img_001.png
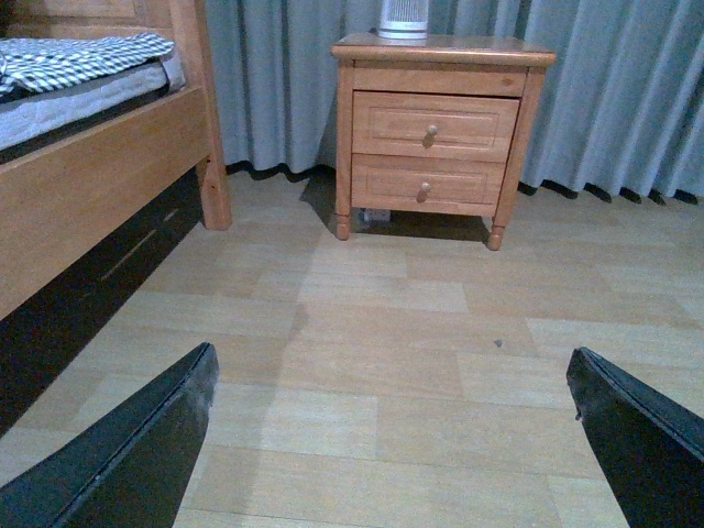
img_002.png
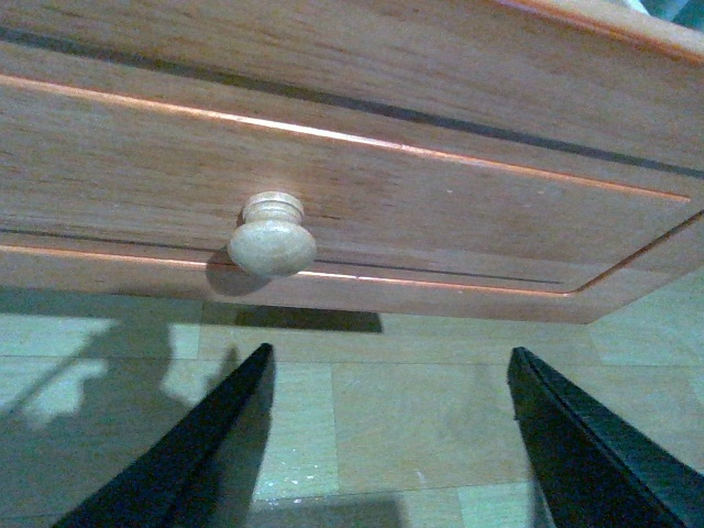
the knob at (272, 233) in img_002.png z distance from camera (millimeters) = 129
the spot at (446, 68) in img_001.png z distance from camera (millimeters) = 943
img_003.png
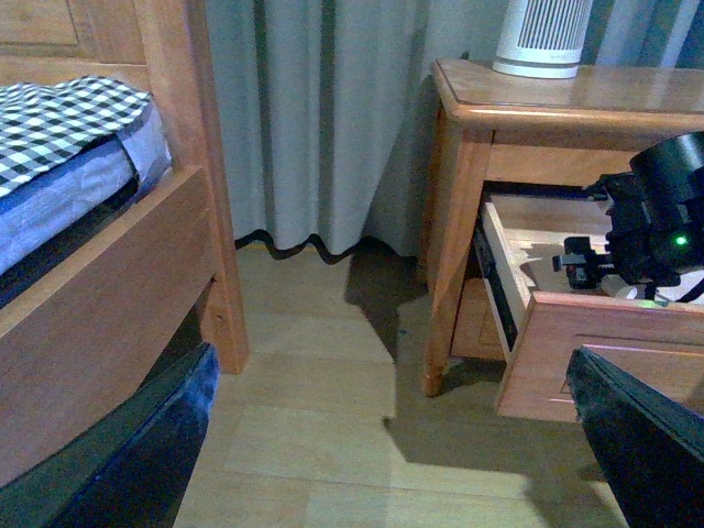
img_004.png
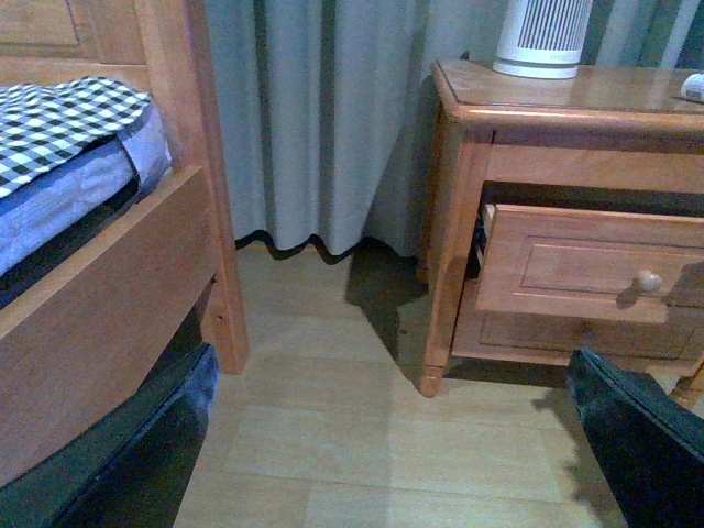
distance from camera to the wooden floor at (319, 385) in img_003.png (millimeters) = 776
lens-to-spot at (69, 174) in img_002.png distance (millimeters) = 129
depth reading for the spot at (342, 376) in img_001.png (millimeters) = 786
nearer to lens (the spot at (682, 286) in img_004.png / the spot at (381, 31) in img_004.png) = spot at (682, 286) in img_004.png
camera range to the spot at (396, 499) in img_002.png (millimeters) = 405
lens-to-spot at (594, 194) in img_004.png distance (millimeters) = 552
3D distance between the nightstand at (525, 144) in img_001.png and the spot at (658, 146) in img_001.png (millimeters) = 620
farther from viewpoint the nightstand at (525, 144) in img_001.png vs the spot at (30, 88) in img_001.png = nightstand at (525, 144) in img_001.png
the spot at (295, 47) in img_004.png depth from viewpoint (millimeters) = 853
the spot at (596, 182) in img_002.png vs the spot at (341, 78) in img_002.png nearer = spot at (341, 78) in img_002.png
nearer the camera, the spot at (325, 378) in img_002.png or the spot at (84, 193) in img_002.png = spot at (84, 193) in img_002.png
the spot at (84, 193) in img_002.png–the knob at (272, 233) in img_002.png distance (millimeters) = 63
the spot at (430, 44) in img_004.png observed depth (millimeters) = 822
